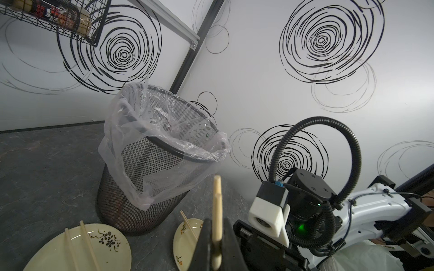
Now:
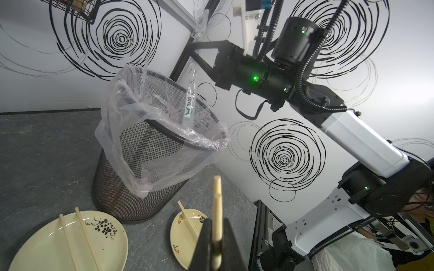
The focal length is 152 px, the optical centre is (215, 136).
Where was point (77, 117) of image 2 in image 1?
[82, 131]
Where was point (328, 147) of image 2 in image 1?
[330, 152]
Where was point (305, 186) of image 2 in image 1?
hidden
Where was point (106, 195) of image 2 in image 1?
[109, 208]
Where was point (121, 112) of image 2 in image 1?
[123, 130]
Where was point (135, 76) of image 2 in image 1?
[137, 92]
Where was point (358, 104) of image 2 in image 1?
[358, 108]
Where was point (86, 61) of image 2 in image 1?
[90, 77]
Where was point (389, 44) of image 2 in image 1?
[385, 48]
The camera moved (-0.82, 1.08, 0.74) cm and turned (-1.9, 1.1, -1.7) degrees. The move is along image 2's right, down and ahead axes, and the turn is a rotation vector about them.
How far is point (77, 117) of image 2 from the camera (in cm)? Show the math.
Same point in image 1: (82, 131)
Lens distortion: small
With the camera's turn undone = (82, 131) rotated by (1.9, -1.1, 1.7) degrees = (77, 122)
Disparity in y = 122 - 117 = 5 px, too small to triangulate
Estimated depth ≈ 47.0 cm
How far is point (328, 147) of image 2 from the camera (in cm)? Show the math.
Same point in image 1: (330, 152)
Lens distortion: small
With the camera's turn undone = (330, 152) rotated by (1.9, -1.1, 1.7) degrees = (325, 150)
Disparity in x = 325 - 328 = -3 px, too small to triangulate
Estimated depth ≈ 63.8 cm
